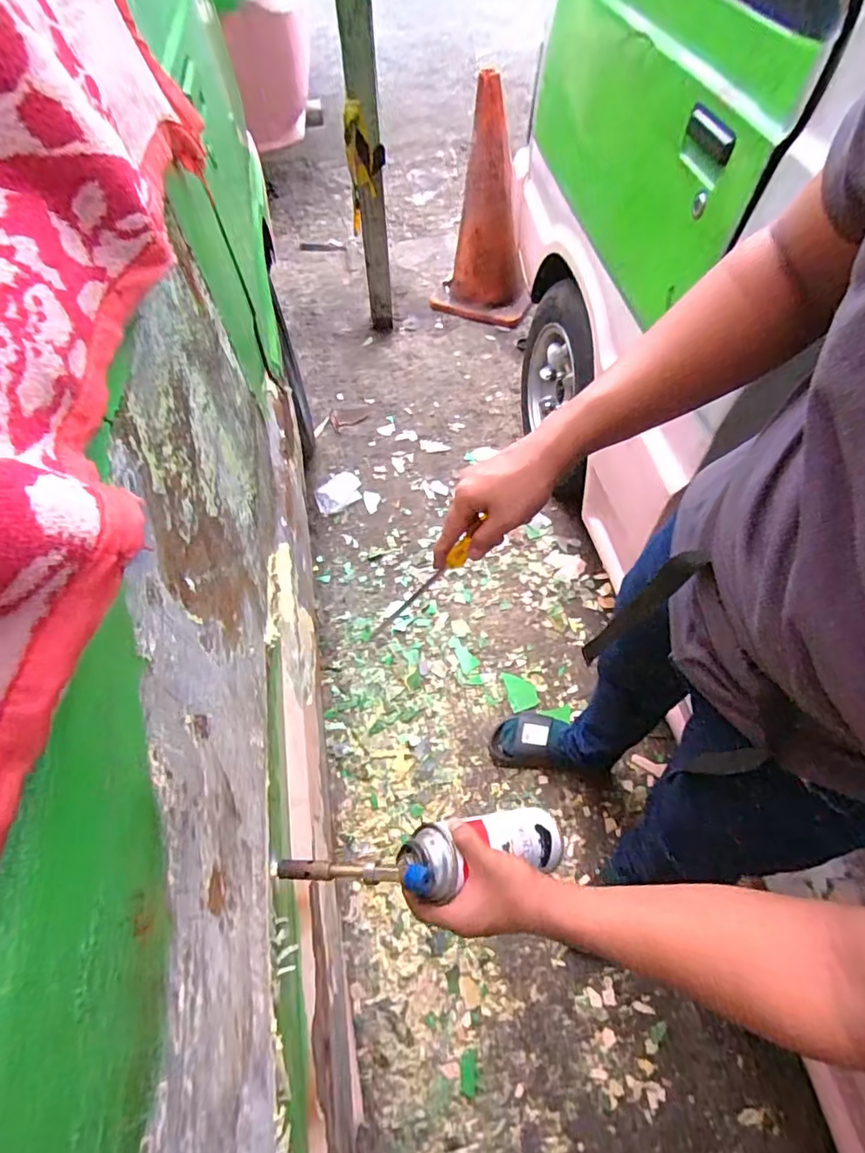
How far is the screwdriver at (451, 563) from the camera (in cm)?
52.6
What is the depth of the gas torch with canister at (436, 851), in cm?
49.9
